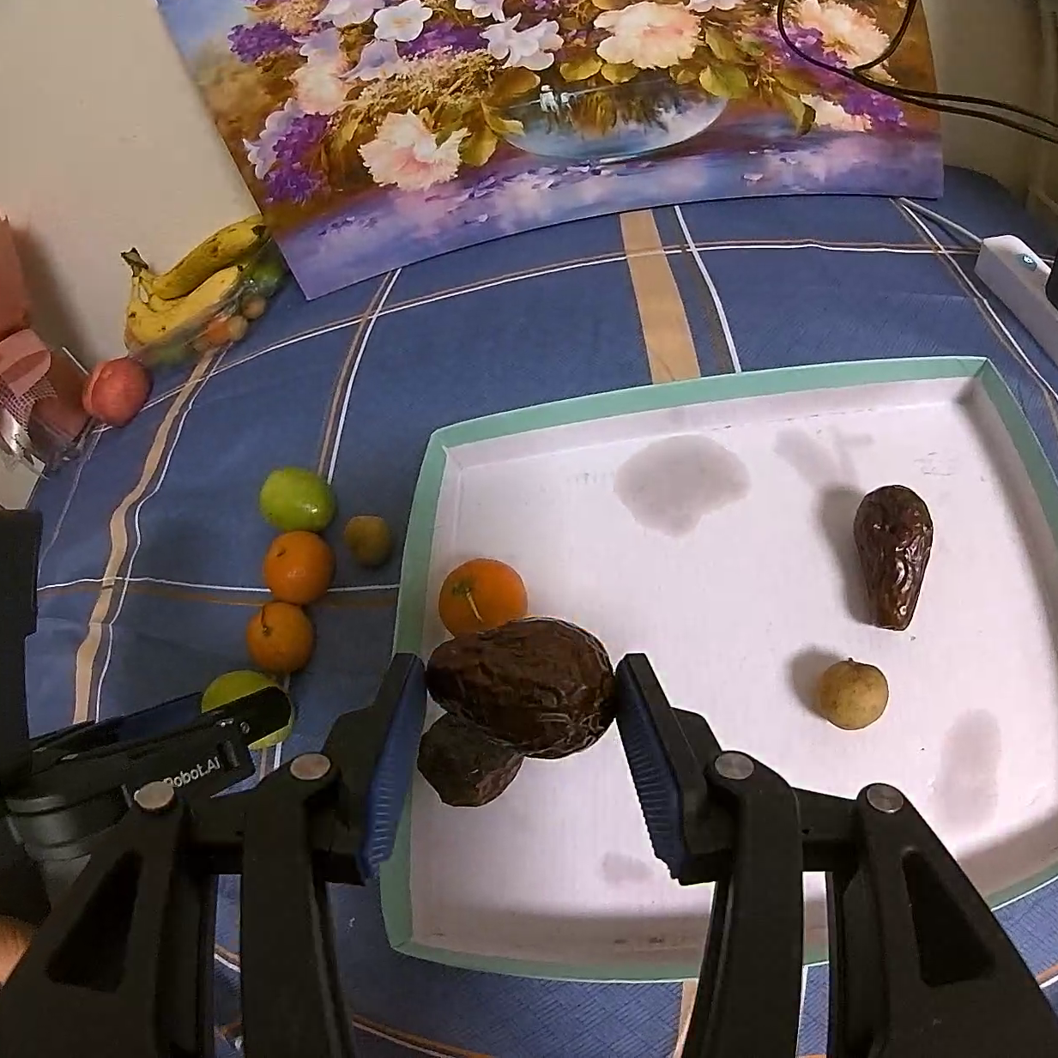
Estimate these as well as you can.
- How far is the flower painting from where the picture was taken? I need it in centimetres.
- 29.3 cm.
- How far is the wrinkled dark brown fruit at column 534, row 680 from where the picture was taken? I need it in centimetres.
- 10.5 cm.
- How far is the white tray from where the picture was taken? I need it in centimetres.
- 21.8 cm.
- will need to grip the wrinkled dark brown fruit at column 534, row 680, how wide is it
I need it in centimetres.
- 3.6 cm.
